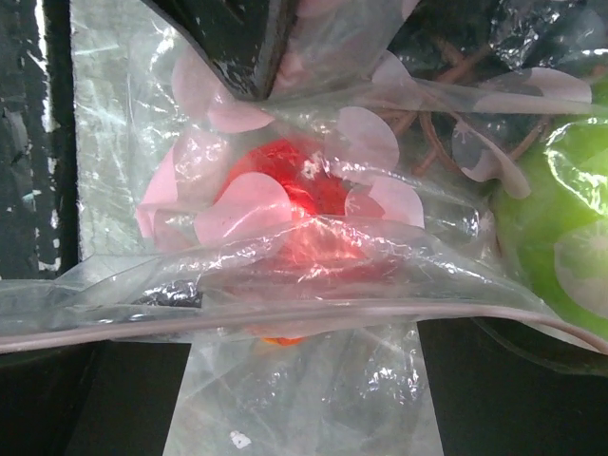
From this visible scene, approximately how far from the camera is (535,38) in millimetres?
130

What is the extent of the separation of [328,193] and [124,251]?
0.326 ft

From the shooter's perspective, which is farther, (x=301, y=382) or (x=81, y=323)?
(x=301, y=382)

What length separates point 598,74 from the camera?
0.129m

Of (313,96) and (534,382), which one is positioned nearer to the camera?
(534,382)

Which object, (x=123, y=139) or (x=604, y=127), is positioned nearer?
(x=604, y=127)

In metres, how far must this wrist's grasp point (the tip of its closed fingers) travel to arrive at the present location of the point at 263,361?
0.054

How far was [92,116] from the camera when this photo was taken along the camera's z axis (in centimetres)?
16.1

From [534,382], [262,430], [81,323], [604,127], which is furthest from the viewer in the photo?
[262,430]

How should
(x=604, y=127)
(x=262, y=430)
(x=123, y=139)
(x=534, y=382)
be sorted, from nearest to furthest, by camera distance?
1. (x=534, y=382)
2. (x=604, y=127)
3. (x=123, y=139)
4. (x=262, y=430)

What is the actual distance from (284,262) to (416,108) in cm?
6.6

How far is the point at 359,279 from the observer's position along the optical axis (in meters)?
0.109

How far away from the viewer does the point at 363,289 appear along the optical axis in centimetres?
10.9

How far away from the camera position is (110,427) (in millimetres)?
89

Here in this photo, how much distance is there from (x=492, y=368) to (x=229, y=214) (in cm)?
7.3

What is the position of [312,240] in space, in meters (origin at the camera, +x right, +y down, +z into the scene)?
(0.002, 0.003, 0.108)

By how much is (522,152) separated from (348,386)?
0.385ft

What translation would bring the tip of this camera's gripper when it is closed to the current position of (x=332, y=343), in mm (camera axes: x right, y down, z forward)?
(12, 31, 25)

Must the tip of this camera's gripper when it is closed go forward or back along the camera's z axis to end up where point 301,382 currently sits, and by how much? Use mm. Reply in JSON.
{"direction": "forward", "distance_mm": 32}

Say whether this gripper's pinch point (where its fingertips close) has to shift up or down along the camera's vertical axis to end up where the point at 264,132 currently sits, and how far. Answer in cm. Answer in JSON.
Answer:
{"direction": "up", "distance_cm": 4.9}

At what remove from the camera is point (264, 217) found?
0.363ft

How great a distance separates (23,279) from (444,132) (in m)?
0.183

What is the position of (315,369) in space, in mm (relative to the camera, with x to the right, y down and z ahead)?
(5, 61, 178)

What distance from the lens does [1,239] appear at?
0.178 m

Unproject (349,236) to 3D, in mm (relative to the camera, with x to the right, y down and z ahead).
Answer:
(12, 2, 108)

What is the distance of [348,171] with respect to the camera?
123 mm

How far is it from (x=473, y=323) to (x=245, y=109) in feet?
0.306
